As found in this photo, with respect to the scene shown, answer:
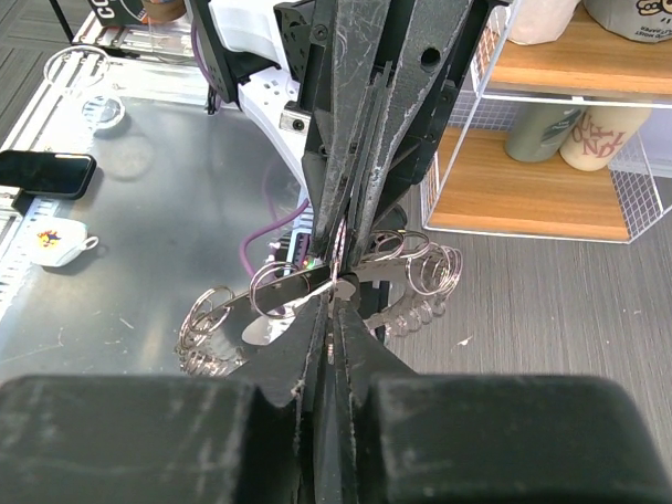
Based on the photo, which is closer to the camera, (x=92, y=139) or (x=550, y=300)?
(x=550, y=300)

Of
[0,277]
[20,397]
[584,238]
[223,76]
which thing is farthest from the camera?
[584,238]

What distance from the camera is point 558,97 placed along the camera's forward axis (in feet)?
1.372

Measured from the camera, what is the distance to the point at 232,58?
49.4 cm

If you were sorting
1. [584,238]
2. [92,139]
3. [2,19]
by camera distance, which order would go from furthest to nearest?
[2,19] > [92,139] > [584,238]

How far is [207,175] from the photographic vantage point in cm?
64.0

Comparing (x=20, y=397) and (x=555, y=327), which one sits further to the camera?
(x=555, y=327)

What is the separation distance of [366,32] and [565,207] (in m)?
0.570

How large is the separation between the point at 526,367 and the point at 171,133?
607 millimetres

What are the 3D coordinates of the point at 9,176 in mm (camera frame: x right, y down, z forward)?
(-461, -107, 605)

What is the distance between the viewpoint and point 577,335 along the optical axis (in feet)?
1.808

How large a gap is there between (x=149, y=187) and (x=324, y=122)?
1.673 feet

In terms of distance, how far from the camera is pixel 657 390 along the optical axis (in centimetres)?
52.1

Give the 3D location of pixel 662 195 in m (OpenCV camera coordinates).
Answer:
(0.507, -0.088, 0.665)

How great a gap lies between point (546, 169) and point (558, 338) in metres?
0.264

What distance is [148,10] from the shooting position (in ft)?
2.310

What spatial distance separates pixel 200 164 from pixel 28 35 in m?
1.842

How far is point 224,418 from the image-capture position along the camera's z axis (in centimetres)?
4.0

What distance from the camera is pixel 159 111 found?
693 millimetres

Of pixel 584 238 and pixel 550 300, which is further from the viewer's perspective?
pixel 584 238

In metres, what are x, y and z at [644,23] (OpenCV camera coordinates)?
(0.303, -0.224, 0.422)

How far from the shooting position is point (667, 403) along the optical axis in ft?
1.681

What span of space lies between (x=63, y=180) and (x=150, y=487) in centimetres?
69.6
